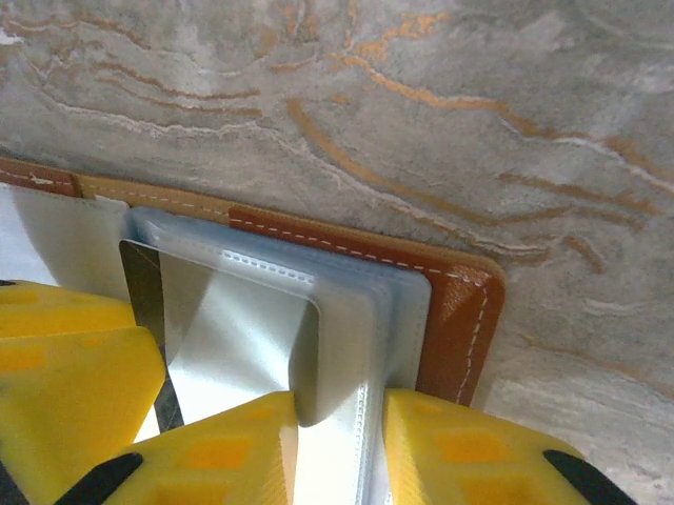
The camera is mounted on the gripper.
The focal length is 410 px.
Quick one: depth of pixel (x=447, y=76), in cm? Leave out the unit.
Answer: 6.3
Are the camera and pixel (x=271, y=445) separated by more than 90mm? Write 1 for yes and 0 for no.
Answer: 0
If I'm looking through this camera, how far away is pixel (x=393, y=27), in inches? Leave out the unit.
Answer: 2.5
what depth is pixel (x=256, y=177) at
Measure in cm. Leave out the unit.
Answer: 8.6
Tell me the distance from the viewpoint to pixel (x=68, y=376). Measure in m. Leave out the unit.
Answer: 0.076
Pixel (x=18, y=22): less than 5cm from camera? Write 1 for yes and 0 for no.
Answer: 0
